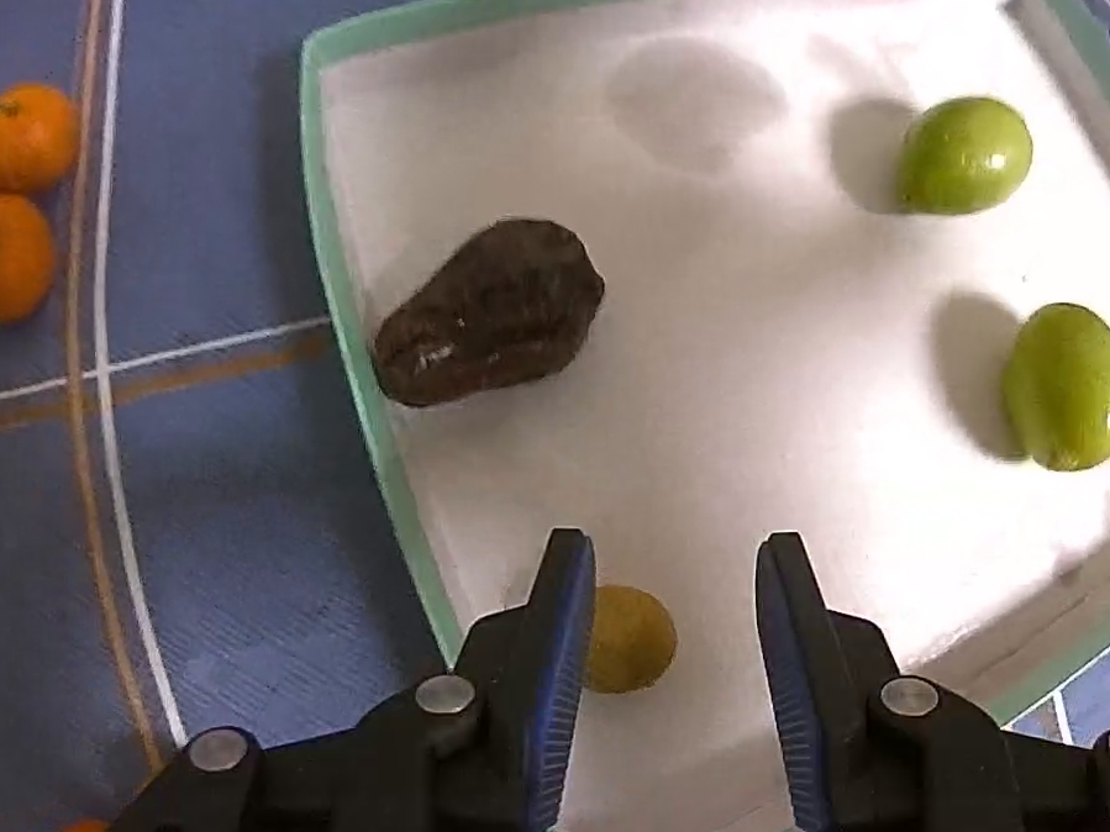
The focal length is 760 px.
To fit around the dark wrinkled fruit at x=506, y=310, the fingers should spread 1.3 in.
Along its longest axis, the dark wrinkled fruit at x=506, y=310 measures 2.1 in.
